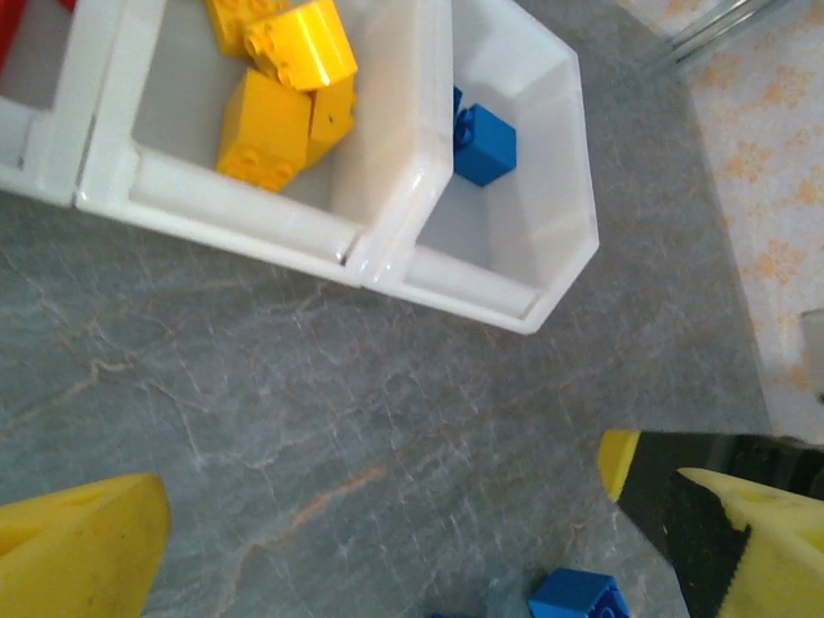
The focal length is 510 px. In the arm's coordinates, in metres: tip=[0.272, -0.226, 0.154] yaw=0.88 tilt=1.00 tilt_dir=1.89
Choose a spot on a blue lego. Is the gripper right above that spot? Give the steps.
Blue lego: pixel (568, 592)
Where the gripper would land: (188, 494)
Gap right in the picture ≈ 0.201 m
Gap up in the picture ≈ -0.053 m
Picture right, in the arm's axes = (cos(yaw), sin(yaw)) = (cos(0.88), sin(0.88)) = (0.637, 0.771)
Picture up, in the arm's axes = (-sin(yaw), cos(yaw)) = (-0.771, 0.637)
Move = gap right × picture right + gap up × picture up = 0.201 × (0.637, 0.771) + (-0.053) × (-0.771, 0.637) = (0.169, 0.121) m
Goal = tip + move = (0.272, -0.226) + (0.169, 0.121) = (0.441, -0.105) m
Distance to move = √(0.169² + 0.121²) = 0.208 m
Lined up (within 0.02 m)? 0.208 ≥ 0.02, so no
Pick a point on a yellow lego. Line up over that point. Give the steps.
Yellow lego: pixel (264, 140)
Where the gripper would land: (188, 494)
Gap right in the picture ≈ 0.002 m
Gap up in the picture ≈ 0.145 m
Picture right, in the arm's axes = (cos(yaw), sin(yaw)) = (cos(0.88), sin(0.88)) = (0.637, 0.771)
Picture up, in the arm's axes = (-sin(yaw), cos(yaw)) = (-0.771, 0.637)
Move = gap right × picture right + gap up × picture up = 0.002 × (0.637, 0.771) + 0.145 × (-0.771, 0.637) = (-0.111, 0.094) m
Goal = tip + move = (0.272, -0.226) + (-0.111, 0.094) = (0.161, -0.132) m
Distance to move = √((-0.111)² + 0.094²) = 0.145 m
Lined up already (within 0.02 m)? 0.145 ≥ 0.02, so no
